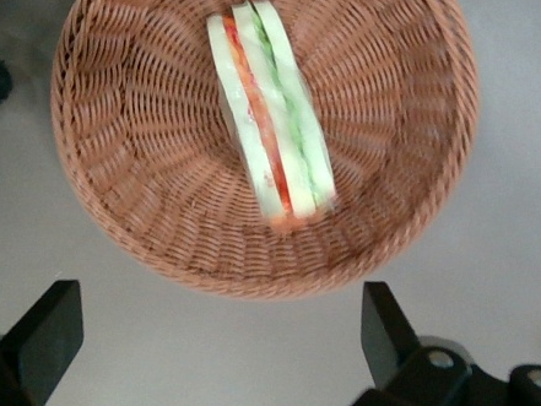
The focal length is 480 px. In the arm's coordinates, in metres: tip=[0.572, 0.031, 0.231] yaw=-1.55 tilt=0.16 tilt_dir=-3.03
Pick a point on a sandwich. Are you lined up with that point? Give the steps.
Sandwich: at (270, 130)
Where the gripper would land: (236, 142)
Gap right in the picture: about 0.021 m
Gap up in the picture: about 0.014 m
Picture right, in the arm's axes = (cos(yaw), sin(yaw)) = (cos(-1.55), sin(-1.55)) = (0.021, -1.000)
Picture up, in the arm's axes = (-sin(yaw), cos(yaw)) = (1.000, 0.021)
Move = gap right * picture right + gap up * picture up = 0.021 * (0.021, -1.000) + 0.014 * (1.000, 0.021) = (0.014, -0.021) m
Target = tip + move = (0.572, 0.031) + (0.014, -0.021) = (0.586, 0.010) m
Distance to move = sqrt(0.014^2 + (-0.021)^2) = 0.025 m
Lined up (within 0.02 m)? 0.025 >= 0.02, so no
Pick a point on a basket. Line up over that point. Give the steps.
Basket: at (124, 153)
Where the gripper would land: (236, 142)
Gap right in the picture: about -0.090 m
Gap up in the picture: about -0.029 m
Picture right, in the arm's axes = (cos(yaw), sin(yaw)) = (cos(-1.55), sin(-1.55)) = (0.021, -1.000)
Picture up, in the arm's axes = (-sin(yaw), cos(yaw)) = (1.000, 0.021)
Move = gap right * picture right + gap up * picture up = -0.090 * (0.021, -1.000) + (-0.029) * (1.000, 0.021) = (-0.031, 0.089) m
Target = tip + move = (0.572, 0.031) + (-0.031, 0.089) = (0.541, 0.120) m
Distance to move = sqrt((-0.031)^2 + 0.089^2) = 0.094 m
Already lined up (within 0.02 m)? 0.094 >= 0.02, so no
